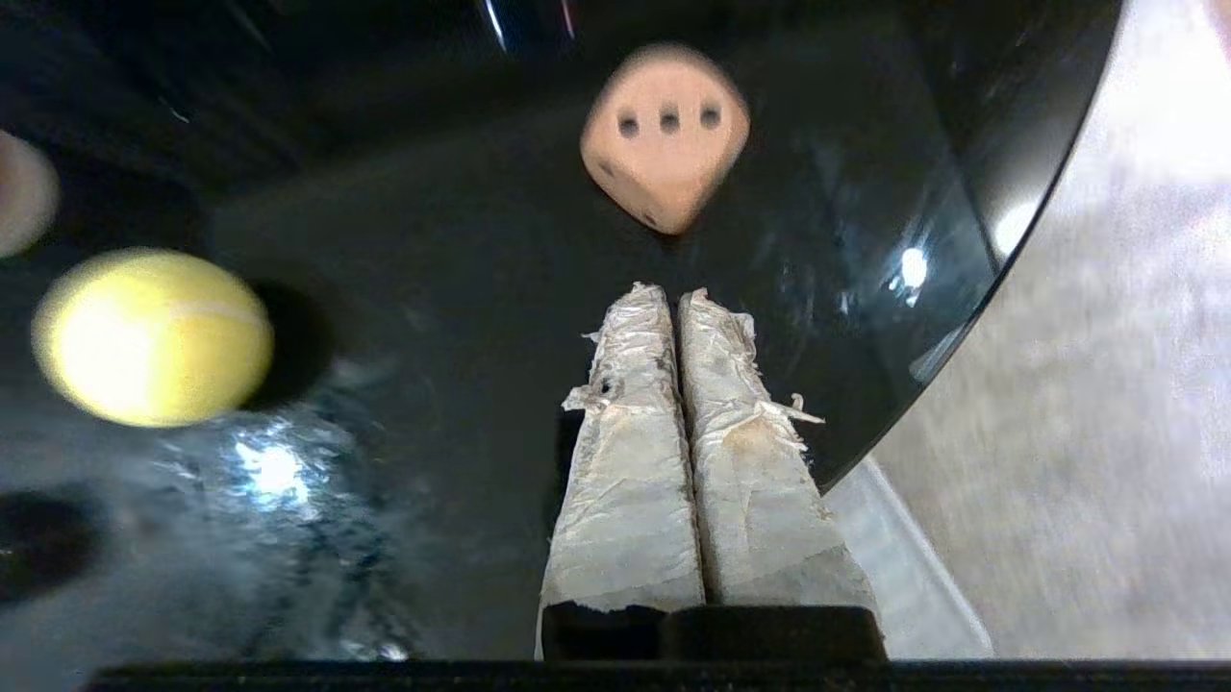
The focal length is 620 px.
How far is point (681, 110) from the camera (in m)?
0.228
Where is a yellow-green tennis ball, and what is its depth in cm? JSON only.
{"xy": [152, 334], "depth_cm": 21.3}
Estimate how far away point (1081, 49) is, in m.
0.283
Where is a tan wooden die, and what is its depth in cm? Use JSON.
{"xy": [665, 136], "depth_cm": 22.8}
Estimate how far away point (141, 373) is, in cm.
21.3
